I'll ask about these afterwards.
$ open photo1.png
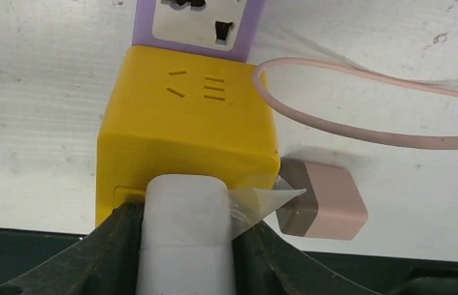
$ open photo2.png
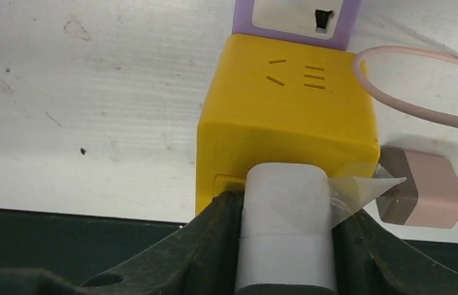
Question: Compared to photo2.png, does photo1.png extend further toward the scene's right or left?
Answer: right

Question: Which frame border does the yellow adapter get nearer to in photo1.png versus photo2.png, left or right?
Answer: left

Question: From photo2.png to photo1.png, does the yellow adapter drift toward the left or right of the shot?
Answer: left

